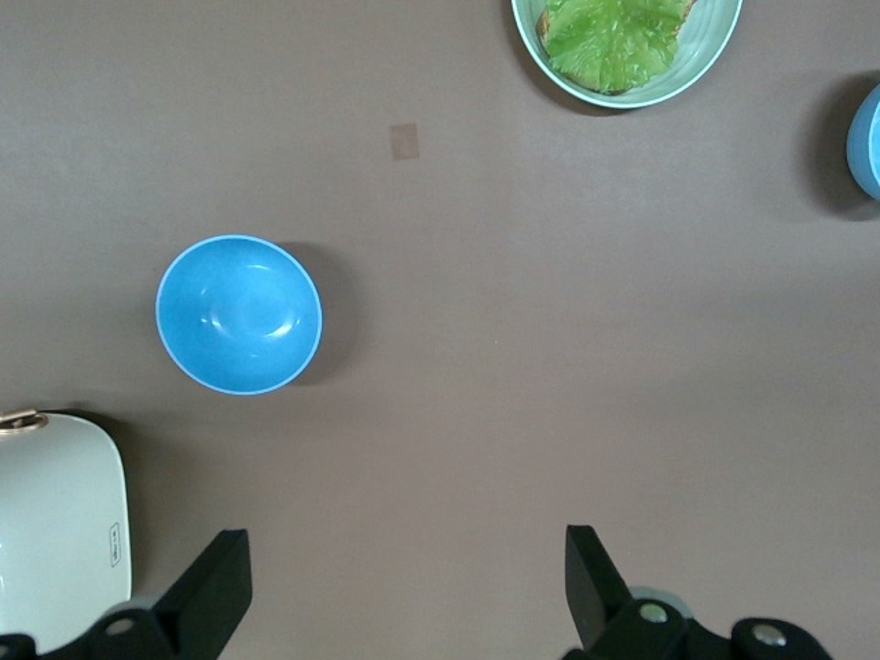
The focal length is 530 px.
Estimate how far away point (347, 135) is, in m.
0.467
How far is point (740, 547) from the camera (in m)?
0.578
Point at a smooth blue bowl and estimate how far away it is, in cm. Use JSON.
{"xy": [237, 301], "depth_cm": 48.1}
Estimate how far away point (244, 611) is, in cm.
14.6
